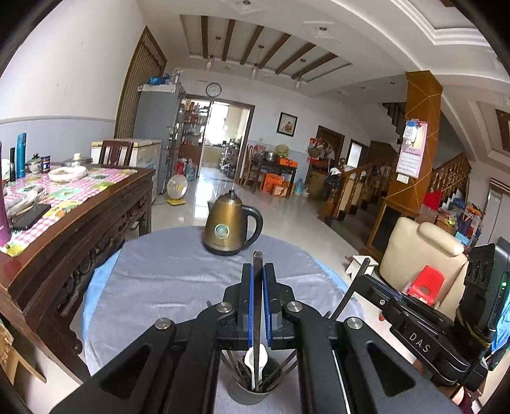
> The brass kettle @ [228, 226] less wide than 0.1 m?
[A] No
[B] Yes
[A]
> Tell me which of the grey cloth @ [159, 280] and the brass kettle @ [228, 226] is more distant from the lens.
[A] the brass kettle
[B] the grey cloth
[A]
